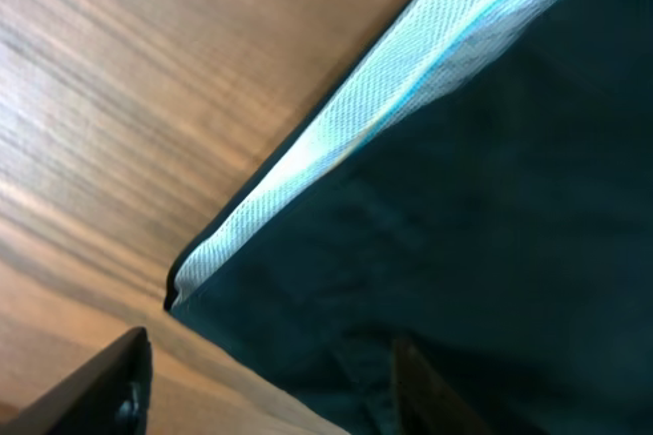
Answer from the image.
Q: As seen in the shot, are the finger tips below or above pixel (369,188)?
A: Below.
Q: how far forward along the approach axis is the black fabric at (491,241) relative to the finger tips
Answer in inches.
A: About 3.3 inches.
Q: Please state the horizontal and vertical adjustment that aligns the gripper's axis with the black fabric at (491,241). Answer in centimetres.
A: 9.2 centimetres right, 2.5 centimetres down.
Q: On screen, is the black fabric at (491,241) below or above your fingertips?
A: Above.
